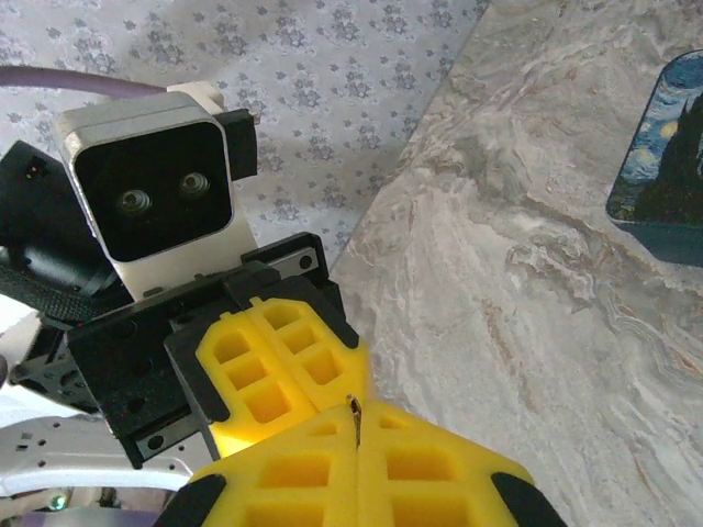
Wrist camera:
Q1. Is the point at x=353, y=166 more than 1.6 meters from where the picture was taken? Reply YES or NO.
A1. NO

